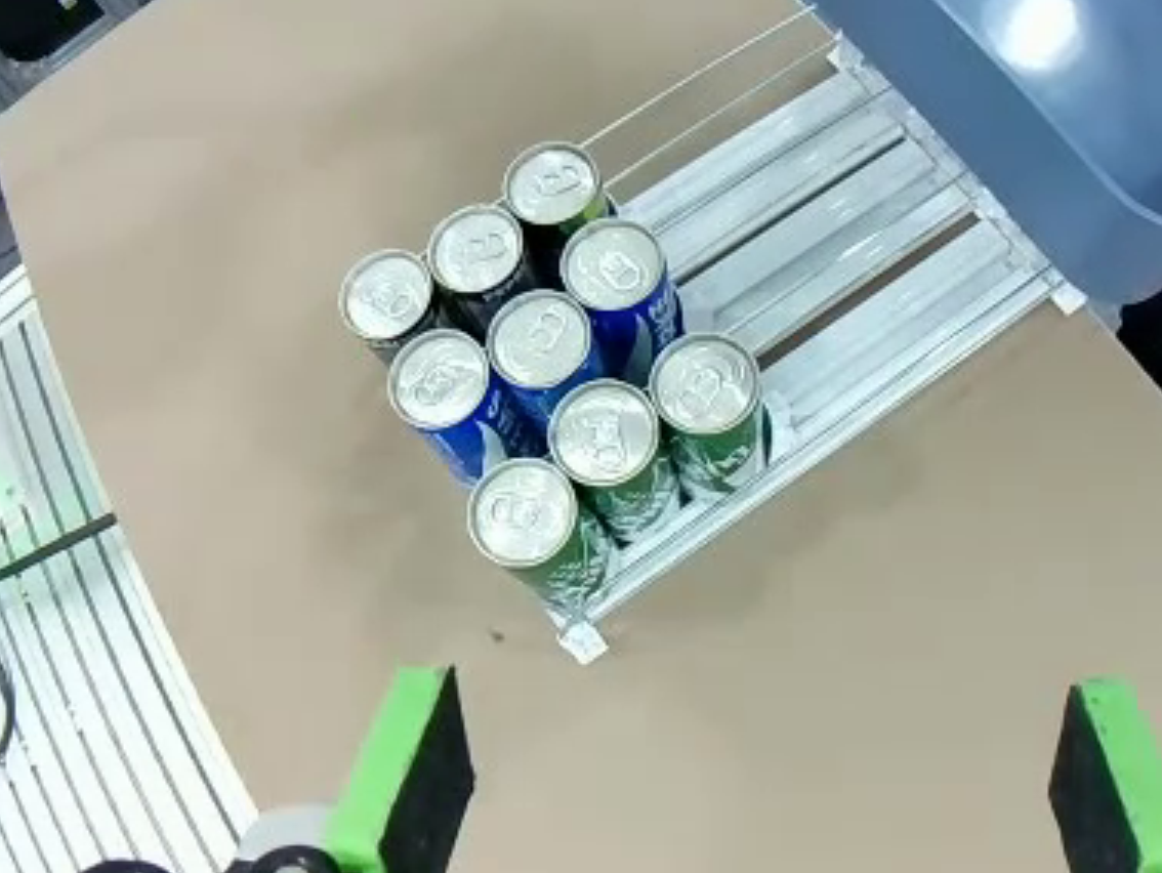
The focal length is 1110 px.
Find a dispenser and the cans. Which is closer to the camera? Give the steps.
Dispenser: pixel (837, 229), depth ≈ 69.4 cm
Cans: pixel (545, 401), depth ≈ 53.1 cm
Depths: 53.1 < 69.4
Answer: cans
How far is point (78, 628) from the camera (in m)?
0.765
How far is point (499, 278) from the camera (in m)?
0.564
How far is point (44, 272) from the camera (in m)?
0.728
